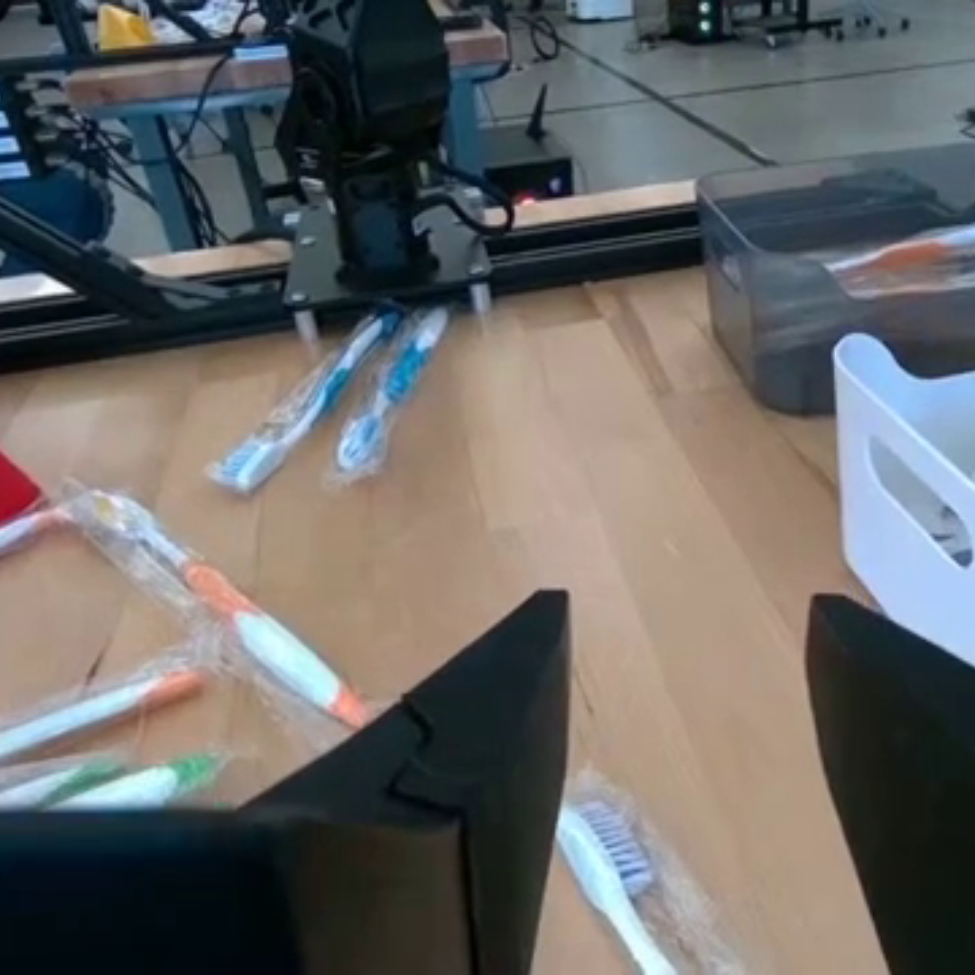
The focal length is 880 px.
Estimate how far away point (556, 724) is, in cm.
9.0
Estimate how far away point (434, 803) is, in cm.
5.8
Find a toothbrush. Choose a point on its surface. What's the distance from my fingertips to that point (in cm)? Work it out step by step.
Where the fingertips would meet: at (701, 634), depth: about 10.9 cm
Toothbrush: at (594, 835), depth: about 23.6 cm
Ahead = object depth - fingertip depth = 23.6 - 10.9 = 12.7 cm
Right of the fingertips: about -1.6 cm
Down from the fingertips: about 7.6 cm
Total distance = sqrt(ahead^2 + right^2 + down^2) = sqrt(12.7^2 + (-1.6)^2 + 7.6^2) = 14.9 cm
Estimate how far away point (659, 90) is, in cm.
435.3
